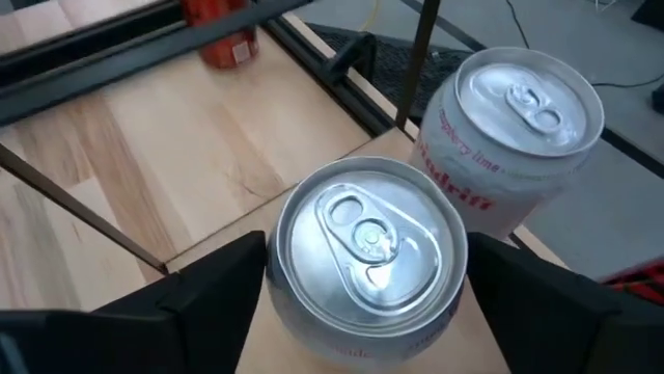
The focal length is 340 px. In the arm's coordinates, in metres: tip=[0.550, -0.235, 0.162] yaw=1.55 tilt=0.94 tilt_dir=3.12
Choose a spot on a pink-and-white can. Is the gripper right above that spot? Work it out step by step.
Pink-and-white can: pixel (368, 249)
Going straight down, the gripper lands at: (368, 246)
Offset right in the image ≈ -0.002 m
Offset up in the image ≈ -0.007 m
Image right, in the arm's axes = (cos(yaw), sin(yaw)) = (cos(1.55), sin(1.55)) = (0.021, 1.000)
Image up, in the arm's axes = (-sin(yaw), cos(yaw)) = (-1.000, 0.021)
Move = offset right × image right + offset up × image up = -0.002 × (0.021, 1.000) + (-0.007) × (-1.000, 0.021) = (0.007, -0.002) m
New position = tip + move = (0.550, -0.235) + (0.007, -0.002) = (0.557, -0.237) m
Length of the move = √(0.007² + (-0.002)²) = 0.007 m
Lined up (within 0.02 m)? 0.007 < 0.02, so yes
